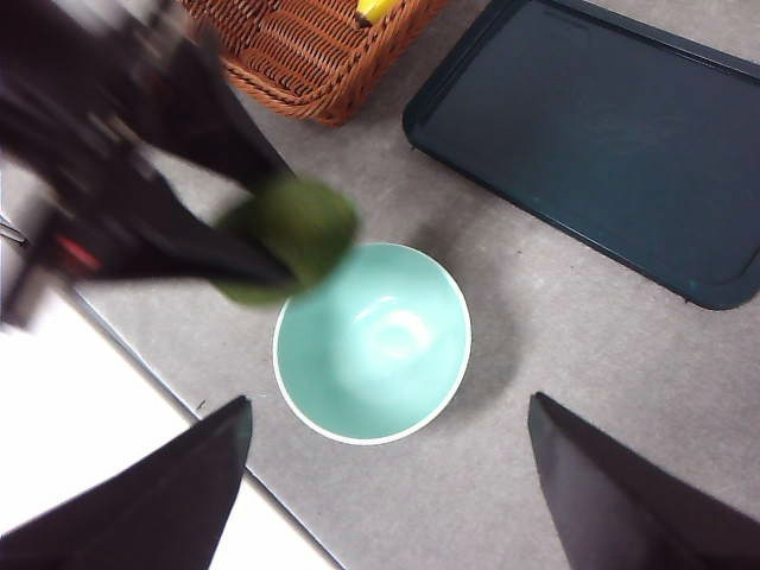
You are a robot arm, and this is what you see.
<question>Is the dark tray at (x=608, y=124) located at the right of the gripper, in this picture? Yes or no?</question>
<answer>Yes.</answer>
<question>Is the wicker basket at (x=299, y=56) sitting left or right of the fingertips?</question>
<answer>left</answer>
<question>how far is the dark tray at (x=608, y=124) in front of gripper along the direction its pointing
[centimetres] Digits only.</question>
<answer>28.6</answer>
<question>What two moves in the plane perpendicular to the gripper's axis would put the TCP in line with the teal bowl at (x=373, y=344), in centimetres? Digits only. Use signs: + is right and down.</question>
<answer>-1.1, 10.0</answer>
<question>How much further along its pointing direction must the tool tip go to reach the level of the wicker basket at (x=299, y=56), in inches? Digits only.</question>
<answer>15.5</answer>
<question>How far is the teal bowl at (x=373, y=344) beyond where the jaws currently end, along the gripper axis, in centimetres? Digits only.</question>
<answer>22.2</answer>
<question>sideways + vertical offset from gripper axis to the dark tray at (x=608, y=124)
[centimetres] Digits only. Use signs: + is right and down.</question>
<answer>15.2, -4.0</answer>
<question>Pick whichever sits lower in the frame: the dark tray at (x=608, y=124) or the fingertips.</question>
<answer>The fingertips.</answer>
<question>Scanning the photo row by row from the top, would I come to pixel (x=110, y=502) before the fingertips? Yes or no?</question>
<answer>No.</answer>
